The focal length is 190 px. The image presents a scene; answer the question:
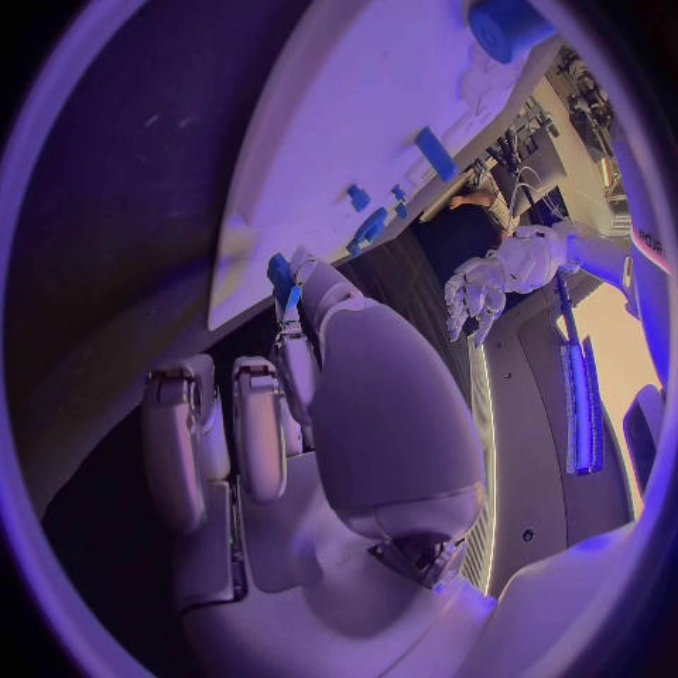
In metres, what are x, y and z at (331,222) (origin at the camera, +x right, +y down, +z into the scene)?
(-0.002, -0.093, 0.177)

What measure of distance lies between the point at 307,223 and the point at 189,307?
104 mm

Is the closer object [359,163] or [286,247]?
[359,163]

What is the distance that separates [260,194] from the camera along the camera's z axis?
0.219 feet

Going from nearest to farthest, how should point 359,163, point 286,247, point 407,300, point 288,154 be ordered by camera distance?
point 288,154 → point 359,163 → point 286,247 → point 407,300

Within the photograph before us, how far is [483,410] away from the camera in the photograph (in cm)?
162.4

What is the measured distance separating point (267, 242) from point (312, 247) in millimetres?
81

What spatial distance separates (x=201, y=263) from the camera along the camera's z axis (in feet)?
0.31

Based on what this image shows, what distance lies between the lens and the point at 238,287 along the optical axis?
0.467 feet

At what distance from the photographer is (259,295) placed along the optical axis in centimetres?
19.4

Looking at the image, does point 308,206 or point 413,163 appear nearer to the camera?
point 308,206

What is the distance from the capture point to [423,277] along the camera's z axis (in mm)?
1980

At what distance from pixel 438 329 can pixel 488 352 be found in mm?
1359

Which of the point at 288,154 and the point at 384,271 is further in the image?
the point at 384,271

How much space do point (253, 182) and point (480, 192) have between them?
2144 mm

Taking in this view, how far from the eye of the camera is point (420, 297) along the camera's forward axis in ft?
5.29

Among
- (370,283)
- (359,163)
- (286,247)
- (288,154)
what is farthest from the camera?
(370,283)

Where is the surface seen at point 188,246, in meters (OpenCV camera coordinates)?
(-0.074, -0.038, 0.077)

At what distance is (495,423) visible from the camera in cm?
140.8

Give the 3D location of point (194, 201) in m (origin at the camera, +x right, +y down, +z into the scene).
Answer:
(-0.060, -0.048, 0.061)

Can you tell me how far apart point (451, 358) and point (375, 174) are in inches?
77.92

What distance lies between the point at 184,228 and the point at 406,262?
6.217 feet

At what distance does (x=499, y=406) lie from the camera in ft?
4.92
